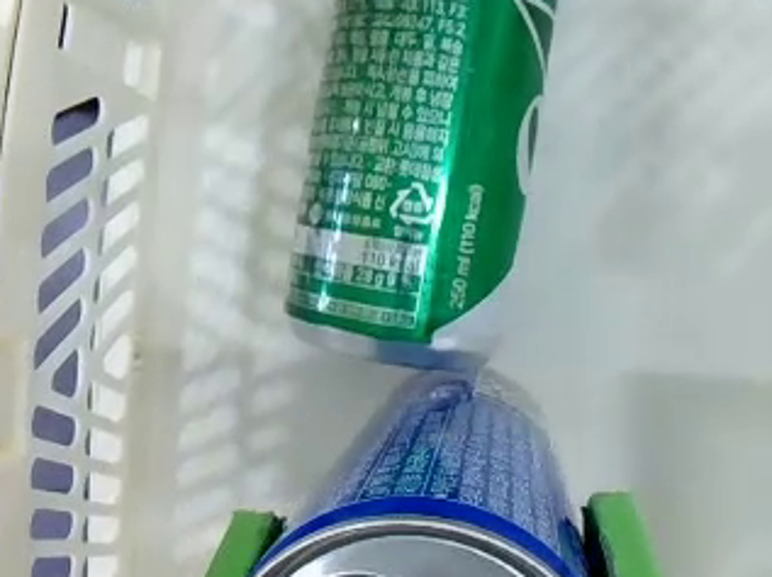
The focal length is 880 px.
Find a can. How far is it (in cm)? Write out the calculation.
Location: (444, 25)
Edges: (328, 53), (542, 92)
Apparent size = √((542 − 328)² + (92 − 53)²) = 218 px
Actual size ≈ 4.6 cm
Distance = focal length × actual size ÷ apparent size = 880 × 4.6 ÷ 218 = 18.6 cm
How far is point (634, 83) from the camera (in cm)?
22.8
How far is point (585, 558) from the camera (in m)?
0.14
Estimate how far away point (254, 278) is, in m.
0.23
